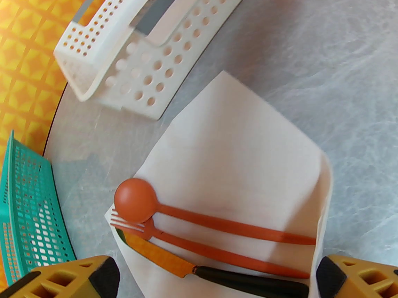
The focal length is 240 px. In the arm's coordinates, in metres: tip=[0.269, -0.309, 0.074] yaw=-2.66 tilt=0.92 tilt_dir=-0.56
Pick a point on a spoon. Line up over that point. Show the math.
Spoon: pixel (135, 199)
Spot straight below the gripper: (254, 245)
Error right in the image ≈ -0.099 m
Error up in the image ≈ 0.035 m
Image right, in the arm's axes = (cos(yaw), sin(yaw)) = (cos(-2.66), sin(-2.66)) = (-0.886, -0.463)
Image up, in the arm's axes = (-sin(yaw), cos(yaw)) = (0.463, -0.886)
Move = error right × image right + error up × image up = -0.099 × (-0.886, -0.463) + 0.035 × (0.463, -0.886) = (0.104, 0.015) m
New position = tip + move = (0.269, -0.309) + (0.104, 0.015) = (0.373, -0.294) m
Distance to move = √(0.104² + 0.015²) = 0.105 m
Lined up before the move (within 0.02 m)? 0.105 ≥ 0.02, so no
